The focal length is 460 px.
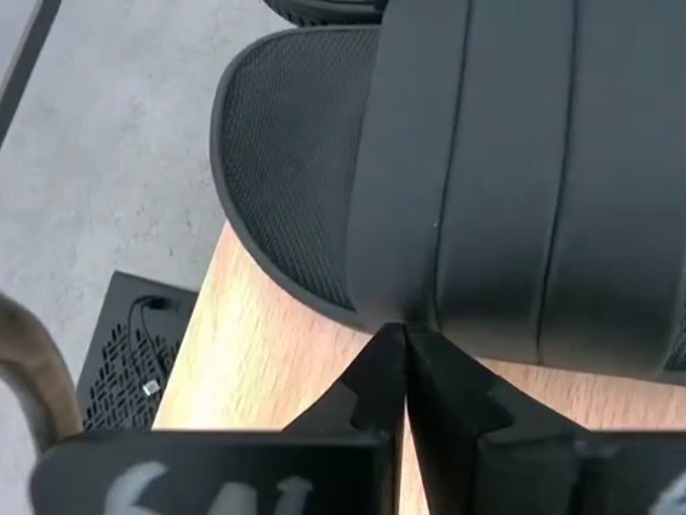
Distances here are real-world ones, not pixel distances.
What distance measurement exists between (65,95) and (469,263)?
1.65 m

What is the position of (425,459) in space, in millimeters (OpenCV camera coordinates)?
(15, 36, 82)

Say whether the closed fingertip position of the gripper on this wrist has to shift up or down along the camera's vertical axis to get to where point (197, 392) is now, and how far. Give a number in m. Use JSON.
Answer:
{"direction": "down", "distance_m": 0.024}

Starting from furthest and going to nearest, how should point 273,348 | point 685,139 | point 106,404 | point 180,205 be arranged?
point 180,205 > point 106,404 > point 273,348 > point 685,139

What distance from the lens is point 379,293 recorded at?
0.13 meters

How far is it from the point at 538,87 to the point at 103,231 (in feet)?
4.56

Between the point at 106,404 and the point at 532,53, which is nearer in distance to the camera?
the point at 532,53

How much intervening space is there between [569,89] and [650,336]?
66mm

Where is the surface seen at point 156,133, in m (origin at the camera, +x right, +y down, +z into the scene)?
(-0.523, -0.348, 1.328)

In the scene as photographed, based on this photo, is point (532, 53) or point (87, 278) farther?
point (87, 278)

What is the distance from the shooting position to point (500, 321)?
4.67 inches

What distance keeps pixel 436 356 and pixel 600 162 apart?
0.07 meters

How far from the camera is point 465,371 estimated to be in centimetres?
7.4

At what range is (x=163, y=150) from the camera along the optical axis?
1312mm

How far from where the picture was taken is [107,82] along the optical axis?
1.40 metres

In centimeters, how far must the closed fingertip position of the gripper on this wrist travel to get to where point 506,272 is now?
3.2

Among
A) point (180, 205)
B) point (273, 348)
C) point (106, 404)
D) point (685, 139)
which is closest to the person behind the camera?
point (685, 139)

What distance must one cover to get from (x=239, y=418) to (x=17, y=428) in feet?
4.75

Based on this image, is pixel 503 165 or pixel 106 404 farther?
pixel 106 404

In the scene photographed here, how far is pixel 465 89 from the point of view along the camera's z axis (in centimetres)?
12.5

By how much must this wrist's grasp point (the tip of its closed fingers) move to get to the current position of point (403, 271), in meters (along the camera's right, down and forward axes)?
(0.001, -0.017, 0.015)

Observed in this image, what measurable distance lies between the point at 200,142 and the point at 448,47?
1.26 m

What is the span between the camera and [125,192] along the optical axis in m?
1.32

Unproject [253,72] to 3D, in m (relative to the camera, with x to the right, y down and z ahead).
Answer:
(-0.032, -0.067, 0.170)

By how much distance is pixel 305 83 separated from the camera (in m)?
0.17

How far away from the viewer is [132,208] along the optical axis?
1.30 m

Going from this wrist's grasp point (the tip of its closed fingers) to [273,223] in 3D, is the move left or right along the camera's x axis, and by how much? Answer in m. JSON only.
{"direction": "left", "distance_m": 0.038}
